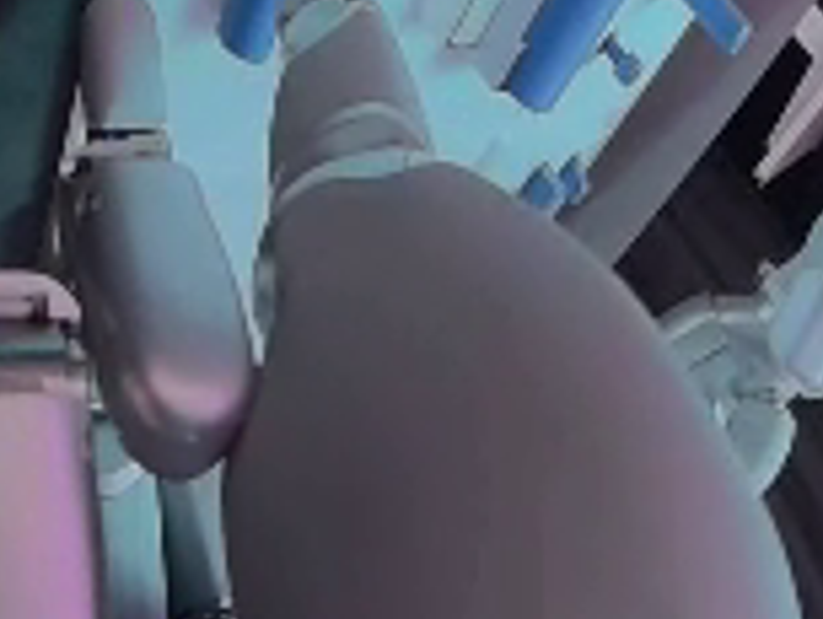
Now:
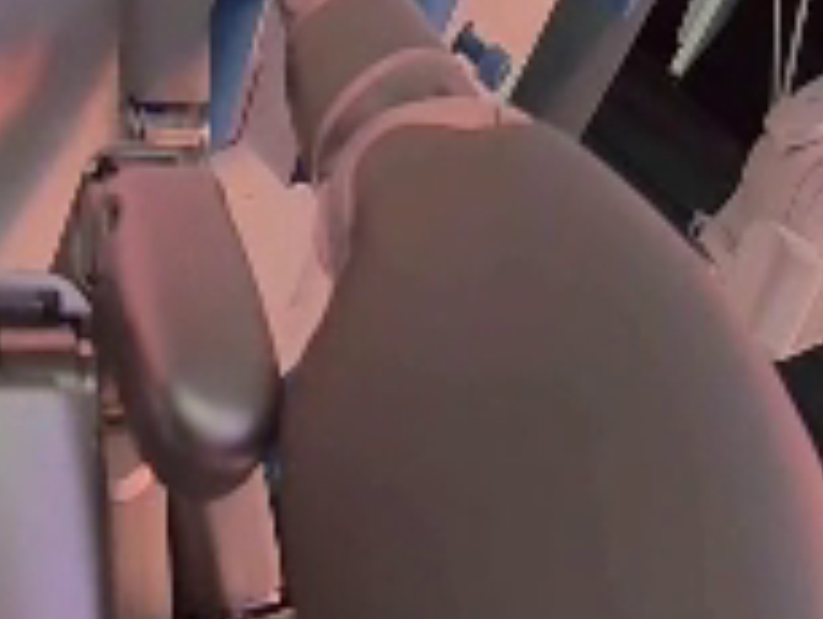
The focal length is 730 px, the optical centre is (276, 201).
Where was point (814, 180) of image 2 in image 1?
out of view
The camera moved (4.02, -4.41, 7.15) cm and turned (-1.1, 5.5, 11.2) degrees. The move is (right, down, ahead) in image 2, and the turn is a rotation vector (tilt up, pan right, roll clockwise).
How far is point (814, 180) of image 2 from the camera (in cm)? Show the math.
Same point in image 1: out of view, so can't triangulate
Depth ≈ 30.1 cm
